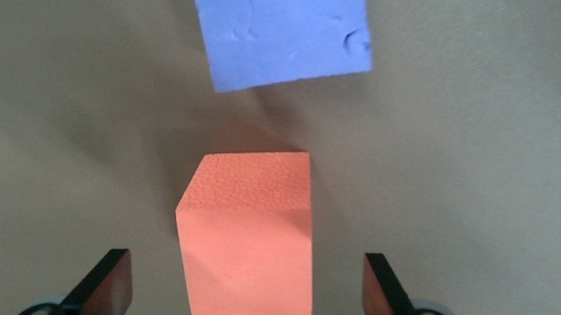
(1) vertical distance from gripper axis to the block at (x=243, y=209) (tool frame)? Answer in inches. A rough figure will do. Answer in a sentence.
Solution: In the tool frame, the up-or-down offset from the tool line to the block at (x=243, y=209) is 1 inch up.
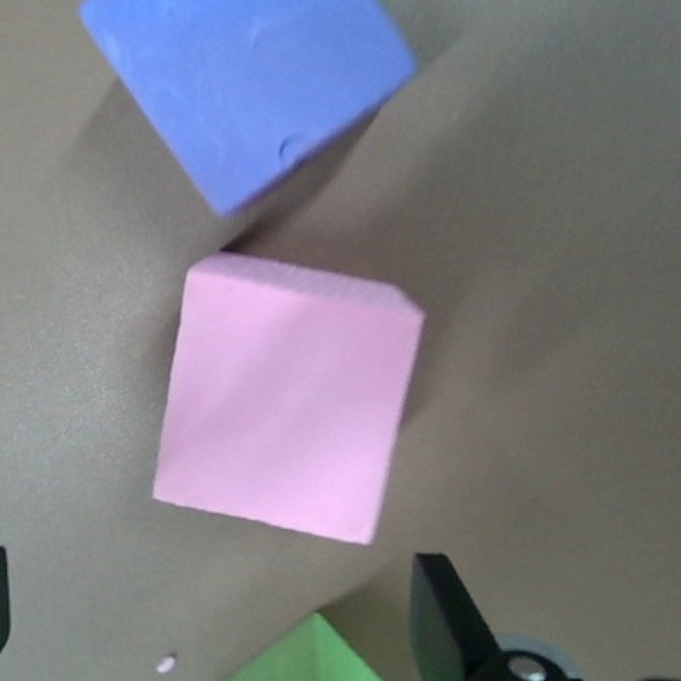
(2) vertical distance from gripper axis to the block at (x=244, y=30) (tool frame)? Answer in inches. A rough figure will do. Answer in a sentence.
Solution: In the tool frame, the up-or-down offset from the tool line to the block at (x=244, y=30) is 5 inches up.
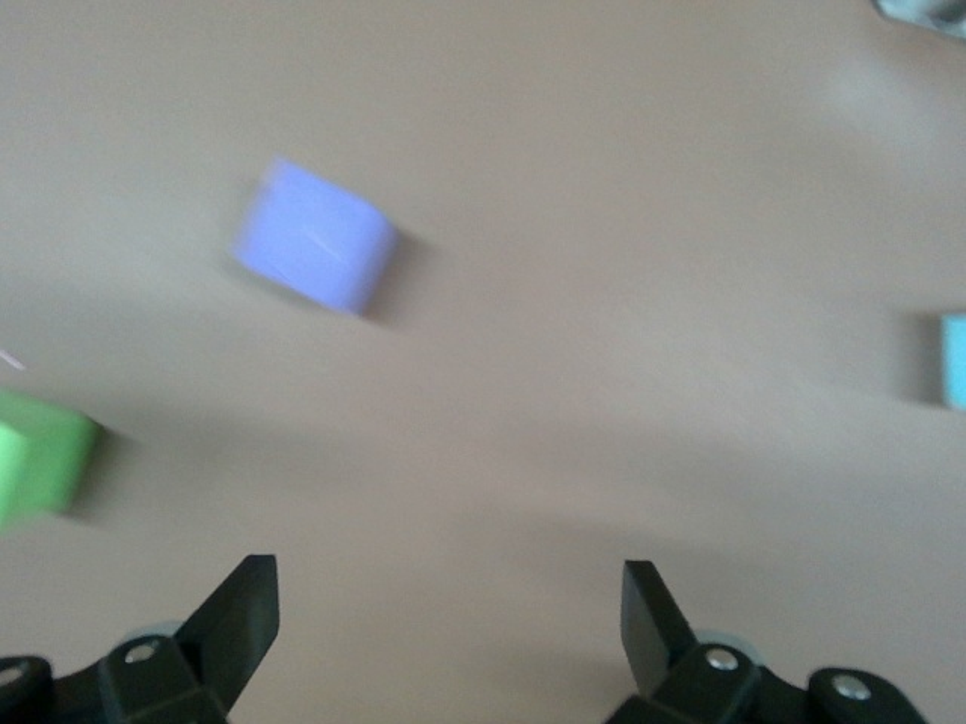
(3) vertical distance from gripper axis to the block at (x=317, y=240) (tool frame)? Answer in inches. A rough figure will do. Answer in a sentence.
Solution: In the tool frame, the up-or-down offset from the tool line to the block at (x=317, y=240) is 5 inches up.
